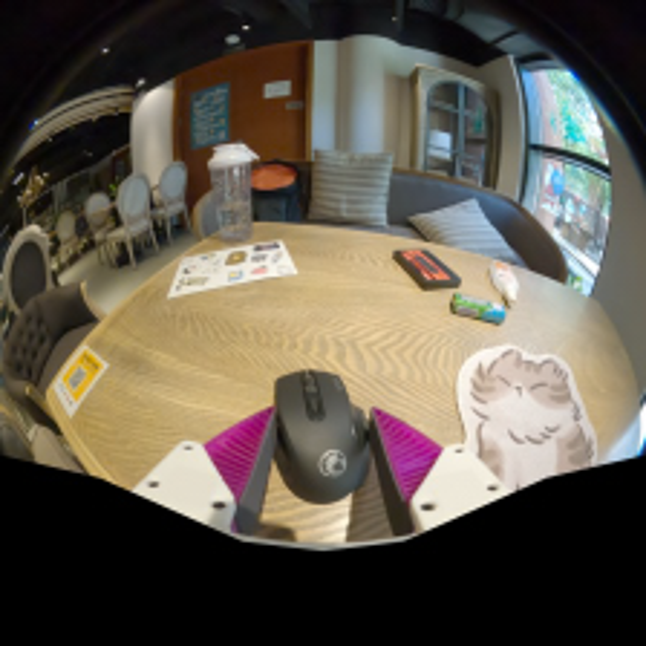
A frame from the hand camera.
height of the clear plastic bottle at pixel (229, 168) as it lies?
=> 21.1 cm
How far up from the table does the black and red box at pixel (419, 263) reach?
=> 1.7 cm
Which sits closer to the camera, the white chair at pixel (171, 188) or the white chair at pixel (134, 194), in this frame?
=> the white chair at pixel (134, 194)
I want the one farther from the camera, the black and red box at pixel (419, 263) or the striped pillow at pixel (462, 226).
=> the striped pillow
